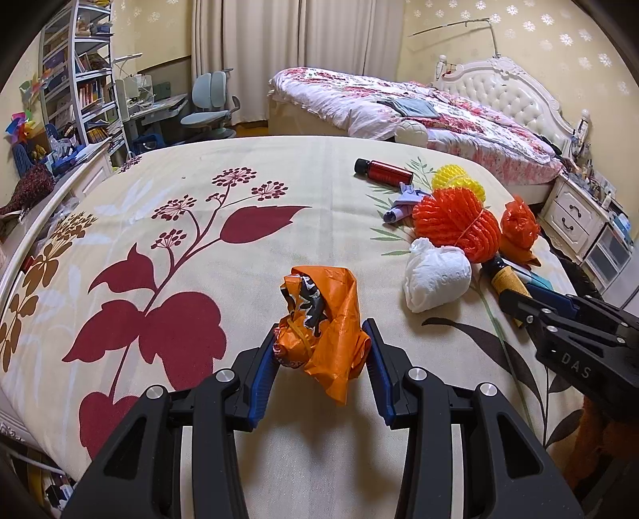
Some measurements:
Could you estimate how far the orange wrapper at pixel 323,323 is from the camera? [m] Its depth is about 0.098 m.
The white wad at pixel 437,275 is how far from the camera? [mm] 136 mm.
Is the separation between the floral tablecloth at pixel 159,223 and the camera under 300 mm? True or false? True.
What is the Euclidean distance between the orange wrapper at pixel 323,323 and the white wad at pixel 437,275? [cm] ~8.1 cm
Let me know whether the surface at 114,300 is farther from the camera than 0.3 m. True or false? False.
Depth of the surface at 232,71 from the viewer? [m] The camera is 1.815 m from the surface at 232,71.
